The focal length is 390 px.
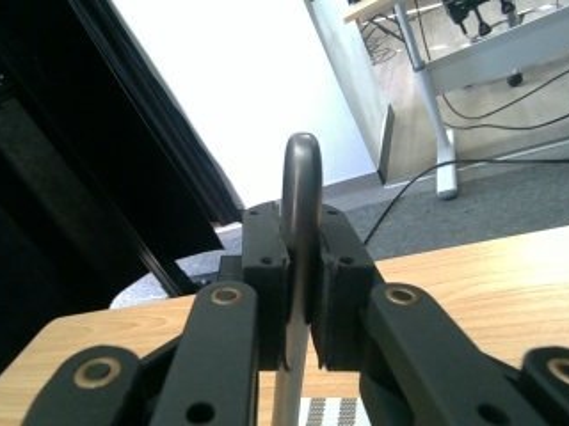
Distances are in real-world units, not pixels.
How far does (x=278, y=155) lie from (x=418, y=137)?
69.1cm

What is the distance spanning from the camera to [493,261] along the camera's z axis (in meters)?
0.306

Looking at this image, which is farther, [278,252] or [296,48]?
[296,48]

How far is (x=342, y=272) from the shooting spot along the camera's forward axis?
0.258 feet

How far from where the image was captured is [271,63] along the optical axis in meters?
1.579

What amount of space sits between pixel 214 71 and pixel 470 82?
1.028m

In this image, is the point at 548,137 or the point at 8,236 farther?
the point at 548,137

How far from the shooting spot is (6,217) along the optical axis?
1.224 meters

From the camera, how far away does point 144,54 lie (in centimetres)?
168.7

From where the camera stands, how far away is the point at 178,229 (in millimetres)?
1492

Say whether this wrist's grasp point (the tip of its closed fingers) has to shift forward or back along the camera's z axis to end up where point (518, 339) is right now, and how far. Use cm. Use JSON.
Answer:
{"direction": "forward", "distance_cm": 13.4}

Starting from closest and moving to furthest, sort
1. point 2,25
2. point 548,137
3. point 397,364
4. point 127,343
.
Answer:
point 397,364 < point 127,343 < point 2,25 < point 548,137

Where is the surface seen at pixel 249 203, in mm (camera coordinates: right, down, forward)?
(-188, -52, 2050)

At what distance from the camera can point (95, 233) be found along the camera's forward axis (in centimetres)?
148.9

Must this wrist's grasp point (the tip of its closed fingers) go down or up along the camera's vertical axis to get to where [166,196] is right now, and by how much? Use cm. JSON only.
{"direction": "up", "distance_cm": 6.9}

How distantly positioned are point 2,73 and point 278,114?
3.396ft

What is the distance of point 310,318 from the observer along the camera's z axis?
9.1 cm

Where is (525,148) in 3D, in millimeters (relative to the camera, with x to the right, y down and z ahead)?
(865, -234, 1450)

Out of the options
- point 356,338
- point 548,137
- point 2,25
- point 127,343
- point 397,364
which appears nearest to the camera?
point 397,364

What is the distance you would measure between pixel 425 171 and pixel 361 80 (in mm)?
564

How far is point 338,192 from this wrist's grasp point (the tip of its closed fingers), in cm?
170.6

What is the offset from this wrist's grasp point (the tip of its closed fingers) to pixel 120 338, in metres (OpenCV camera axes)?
(-0.204, 0.148, 0.350)

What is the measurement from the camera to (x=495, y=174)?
1.416 metres

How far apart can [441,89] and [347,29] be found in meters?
0.586

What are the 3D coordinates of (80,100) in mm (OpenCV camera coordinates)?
(-701, -389, 1277)

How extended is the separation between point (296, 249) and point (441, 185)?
146.8 centimetres

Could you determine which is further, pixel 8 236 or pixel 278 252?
pixel 8 236
